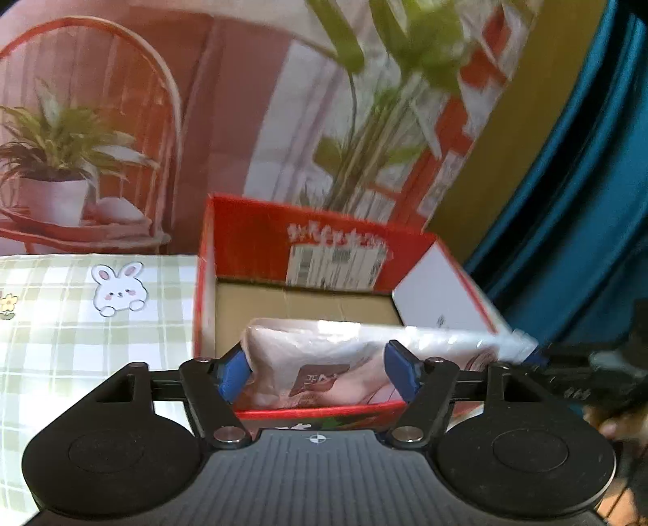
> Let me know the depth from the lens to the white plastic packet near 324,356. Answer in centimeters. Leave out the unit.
15.4
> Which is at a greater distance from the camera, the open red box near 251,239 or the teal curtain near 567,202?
teal curtain
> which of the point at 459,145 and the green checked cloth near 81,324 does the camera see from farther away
point at 459,145
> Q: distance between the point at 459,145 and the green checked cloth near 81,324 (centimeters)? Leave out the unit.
65.8
